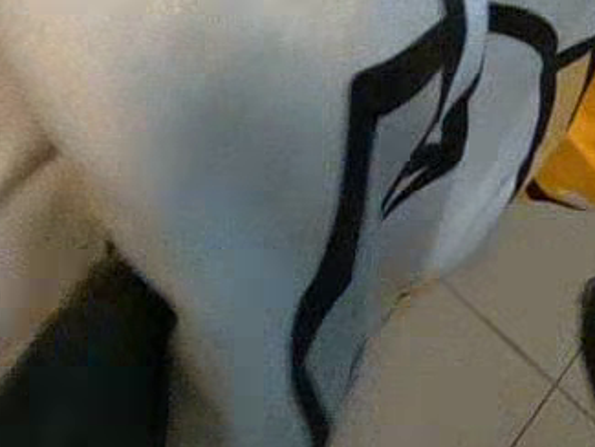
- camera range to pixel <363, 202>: 88 mm.
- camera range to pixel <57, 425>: 65 mm.
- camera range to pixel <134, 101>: 67 mm.
